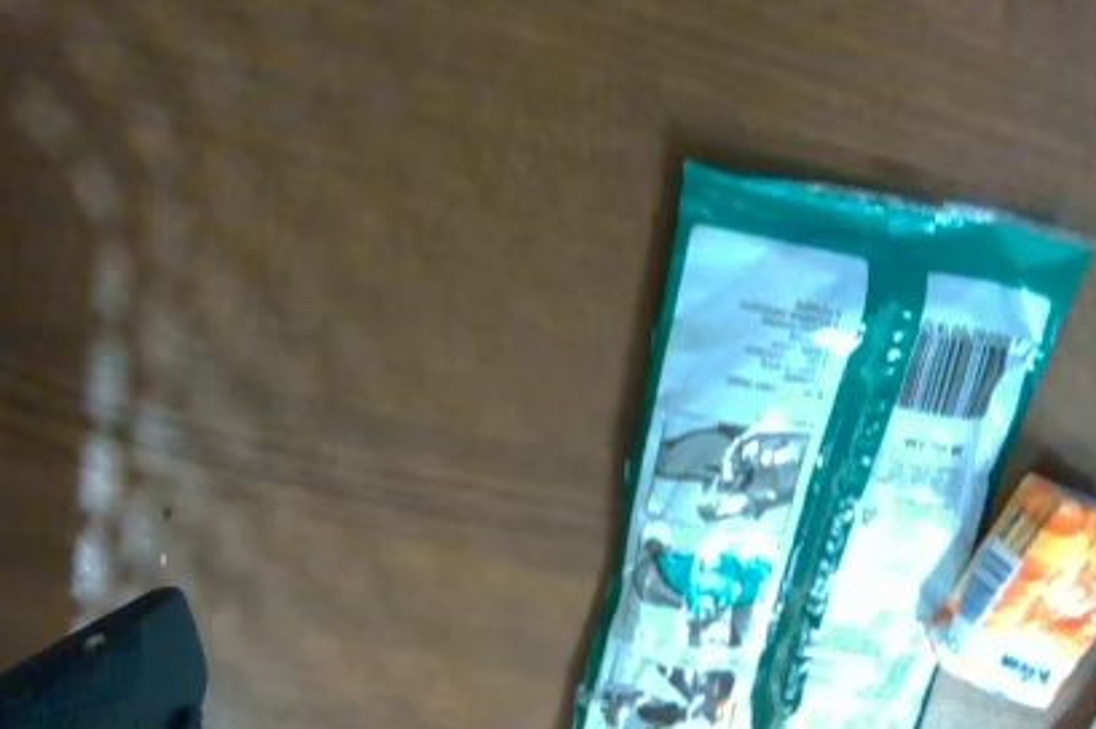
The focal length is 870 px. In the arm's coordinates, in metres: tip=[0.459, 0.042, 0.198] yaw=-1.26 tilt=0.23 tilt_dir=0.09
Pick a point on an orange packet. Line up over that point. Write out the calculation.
Orange packet: pixel (1057, 566)
Spot straight below the gripper: (614, 291)
Gap right in the image: about 0.152 m
Gap up in the image: about -0.091 m
Image right, in the arm's axes = (cos(yaw), sin(yaw)) = (cos(-1.26), sin(-1.26)) = (0.306, -0.952)
Image up, in the arm's axes = (-sin(yaw), cos(yaw)) = (0.952, 0.306)
Move = gap right * image right + gap up * image up = 0.152 * (0.306, -0.952) + (-0.091) * (0.952, 0.306) = (-0.040, -0.173) m
Target = tip + move = (0.459, 0.042) + (-0.040, -0.173) = (0.419, -0.131) m
Distance to move = sqrt((-0.040)^2 + (-0.173)^2) = 0.178 m
Lined up before moving (within 0.02 m)? 0.178 >= 0.02, so no
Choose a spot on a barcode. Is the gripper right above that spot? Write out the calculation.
Barcode: pixel (955, 368)
Spot straight below the gripper: (614, 291)
Gap right in the image: about 0.114 m
Gap up in the image: about -0.023 m
Image right, in the arm's axes = (cos(yaw), sin(yaw)) = (cos(-1.26), sin(-1.26)) = (0.306, -0.952)
Image up, in the arm's axes = (-sin(yaw), cos(yaw)) = (0.952, 0.306)
Move = gap right * image right + gap up * image up = 0.114 * (0.306, -0.952) + (-0.023) * (0.952, 0.306) = (0.013, -0.116) m
Target = tip + move = (0.459, 0.042) + (0.013, -0.116) = (0.472, -0.074) m
Distance to move = sqrt(0.013^2 + (-0.116)^2) = 0.117 m
Lined up (within 0.02 m)? 0.117 >= 0.02, so no
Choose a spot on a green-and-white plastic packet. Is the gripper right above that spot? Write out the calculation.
Green-and-white plastic packet: pixel (861, 309)
Spot straight below the gripper: (614, 291)
Gap right in the image: about 0.080 m
Gap up in the image: about -0.003 m
Image right, in the arm's axes = (cos(yaw), sin(yaw)) = (cos(-1.26), sin(-1.26)) = (0.306, -0.952)
Image up, in the arm's axes = (-sin(yaw), cos(yaw)) = (0.952, 0.306)
Move = gap right * image right + gap up * image up = 0.080 * (0.306, -0.952) + (-0.003) * (0.952, 0.306) = (0.022, -0.077) m
Target = tip + move = (0.459, 0.042) + (0.022, -0.077) = (0.481, -0.035) m
Distance to move = sqrt(0.022^2 + (-0.077)^2) = 0.080 m
Lined up (within 0.02 m)? 0.080 >= 0.02, so no
